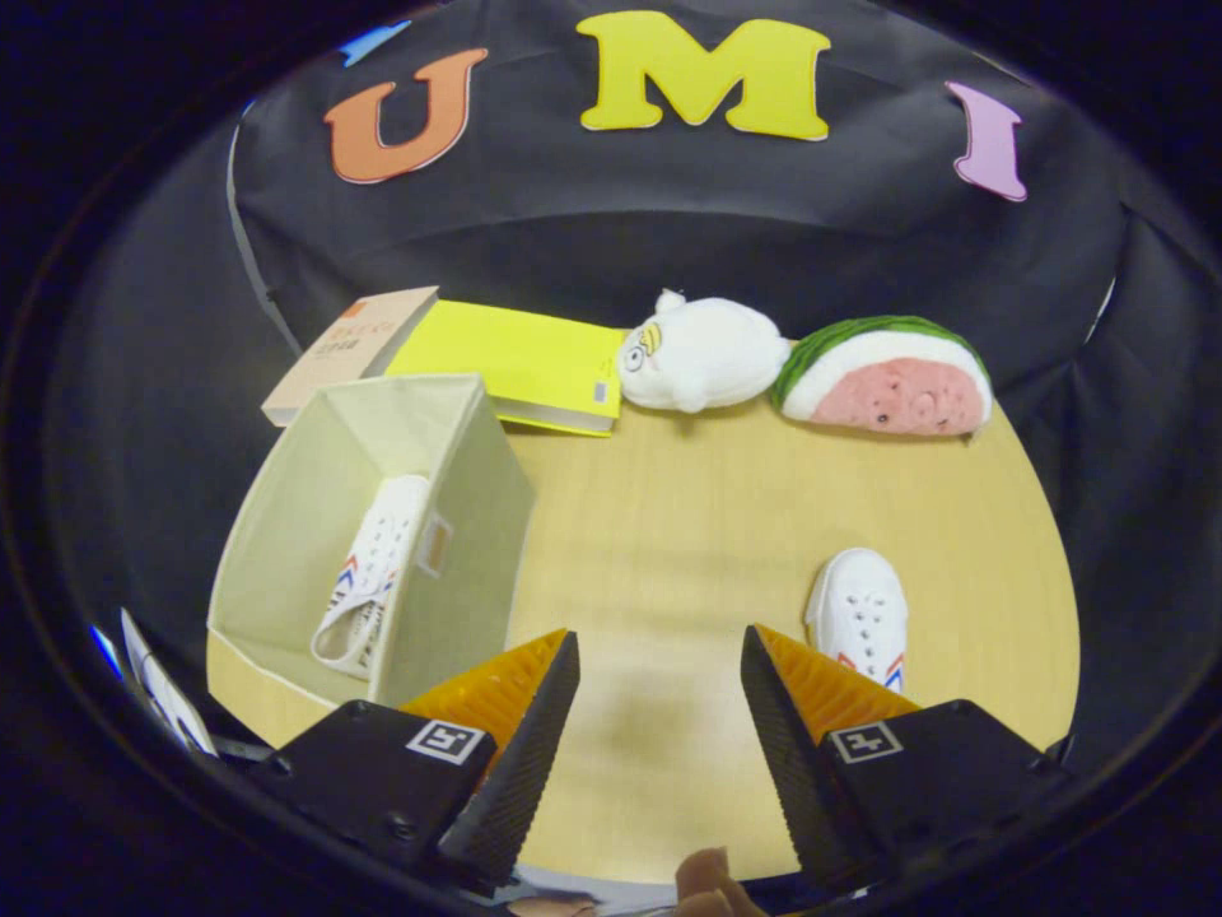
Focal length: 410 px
<question>If a loop walks image rows from top to bottom, which of the white canvas shoe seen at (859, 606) or the white plush seen at (707, 352) does it hit first?</question>
<answer>the white plush</answer>
<question>Relative to the storage box seen at (406, 424), is steering to the left a move toward or away from it?</question>
<answer>toward</answer>
<question>Suppose the white canvas shoe gets bumped leftward in the photo. Does that move it toward the centre?</question>
<answer>yes</answer>
<question>Which has fewer pixel columns between it and the image's right edge: the white canvas shoe or the yellow book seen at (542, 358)?</question>
<answer>the white canvas shoe</answer>
<question>Sorting items by how far they are from the camera, closest first, does the white canvas shoe come after the yellow book?</question>
<answer>no</answer>
